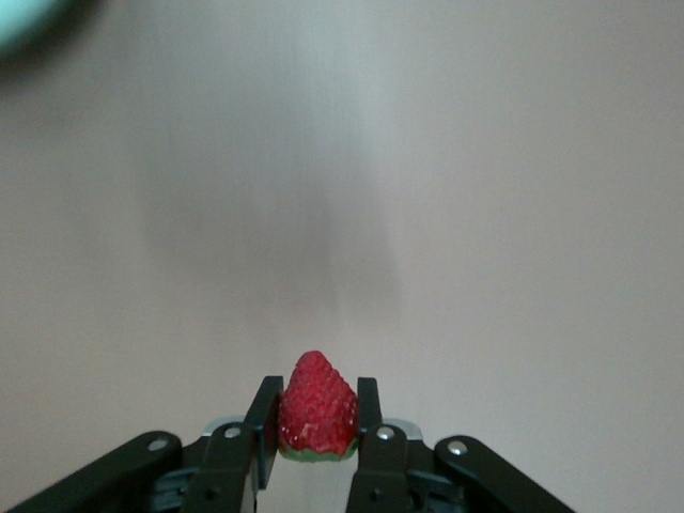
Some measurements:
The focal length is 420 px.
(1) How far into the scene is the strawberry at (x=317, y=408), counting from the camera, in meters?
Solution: 0.13 m
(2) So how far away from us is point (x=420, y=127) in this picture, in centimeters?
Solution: 25 cm
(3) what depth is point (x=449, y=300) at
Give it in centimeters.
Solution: 24 cm
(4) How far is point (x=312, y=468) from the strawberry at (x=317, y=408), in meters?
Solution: 0.13 m
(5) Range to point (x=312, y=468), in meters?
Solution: 0.24 m
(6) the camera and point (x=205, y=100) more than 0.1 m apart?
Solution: yes
